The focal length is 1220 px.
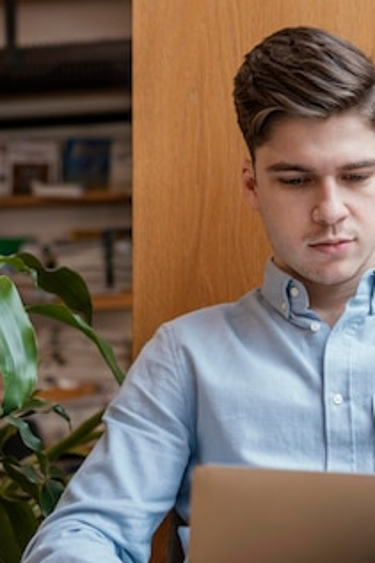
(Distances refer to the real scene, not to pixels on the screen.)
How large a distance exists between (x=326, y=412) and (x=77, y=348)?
9.90ft

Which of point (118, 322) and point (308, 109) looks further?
point (118, 322)

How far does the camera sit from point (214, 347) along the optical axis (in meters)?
1.59

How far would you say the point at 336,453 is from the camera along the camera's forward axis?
4.88ft

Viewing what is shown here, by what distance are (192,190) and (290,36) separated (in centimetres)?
39

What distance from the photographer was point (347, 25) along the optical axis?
1827 mm

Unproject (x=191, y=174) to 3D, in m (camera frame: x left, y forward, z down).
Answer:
(-0.01, 1.87, -0.16)

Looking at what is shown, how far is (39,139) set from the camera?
182 inches

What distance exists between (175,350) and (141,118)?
460mm

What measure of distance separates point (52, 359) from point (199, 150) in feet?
8.85

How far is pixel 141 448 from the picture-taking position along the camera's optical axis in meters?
1.52

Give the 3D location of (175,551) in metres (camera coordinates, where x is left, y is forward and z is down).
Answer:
(0.02, 1.65, 0.36)

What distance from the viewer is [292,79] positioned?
1.50 m

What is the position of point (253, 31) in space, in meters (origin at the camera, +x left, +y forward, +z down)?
(-0.10, 1.86, -0.39)

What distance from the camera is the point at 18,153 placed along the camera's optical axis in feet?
15.1

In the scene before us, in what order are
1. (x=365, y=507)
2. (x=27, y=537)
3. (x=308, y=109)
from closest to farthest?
(x=365, y=507) < (x=308, y=109) < (x=27, y=537)

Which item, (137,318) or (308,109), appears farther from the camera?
(137,318)

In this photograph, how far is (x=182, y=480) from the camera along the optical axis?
1.60 m

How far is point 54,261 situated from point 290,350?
3.05 m

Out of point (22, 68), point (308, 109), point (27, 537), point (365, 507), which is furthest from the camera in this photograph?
point (22, 68)

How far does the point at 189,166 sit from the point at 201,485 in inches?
35.8

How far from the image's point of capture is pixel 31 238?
15.2 feet

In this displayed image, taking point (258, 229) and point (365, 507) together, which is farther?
point (258, 229)
